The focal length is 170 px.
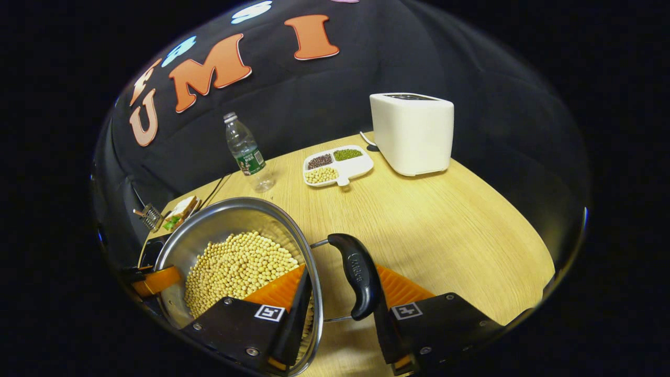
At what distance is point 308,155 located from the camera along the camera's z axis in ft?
1.571

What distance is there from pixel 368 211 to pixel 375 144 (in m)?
0.232

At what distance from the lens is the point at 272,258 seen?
17.2cm

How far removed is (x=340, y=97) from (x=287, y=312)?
623 millimetres

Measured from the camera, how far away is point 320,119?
1.773 feet

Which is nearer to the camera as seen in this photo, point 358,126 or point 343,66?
point 343,66

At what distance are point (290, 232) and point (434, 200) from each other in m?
0.217

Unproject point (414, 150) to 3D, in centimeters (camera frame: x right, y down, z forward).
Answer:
(12.6, -7.8, 24.4)

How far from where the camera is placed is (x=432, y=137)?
0.226m

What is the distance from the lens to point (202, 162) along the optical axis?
1.748 feet

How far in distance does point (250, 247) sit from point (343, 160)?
27.0 cm

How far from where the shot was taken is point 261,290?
83 millimetres

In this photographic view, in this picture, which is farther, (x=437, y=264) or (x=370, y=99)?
(x=370, y=99)

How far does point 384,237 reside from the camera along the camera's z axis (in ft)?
0.675

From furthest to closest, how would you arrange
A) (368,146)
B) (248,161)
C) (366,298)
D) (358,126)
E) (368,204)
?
(358,126), (368,146), (248,161), (368,204), (366,298)

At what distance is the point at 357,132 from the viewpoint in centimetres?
59.3

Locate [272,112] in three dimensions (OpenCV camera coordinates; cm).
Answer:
(-22.0, -31.6, 49.1)

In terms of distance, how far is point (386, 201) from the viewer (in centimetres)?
25.8

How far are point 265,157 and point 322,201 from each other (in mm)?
428

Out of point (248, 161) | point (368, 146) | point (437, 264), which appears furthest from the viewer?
point (368, 146)

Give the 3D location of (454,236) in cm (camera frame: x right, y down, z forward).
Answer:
(15.4, 6.5, 17.3)

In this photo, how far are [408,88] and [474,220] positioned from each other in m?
0.594

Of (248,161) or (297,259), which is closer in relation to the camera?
(297,259)
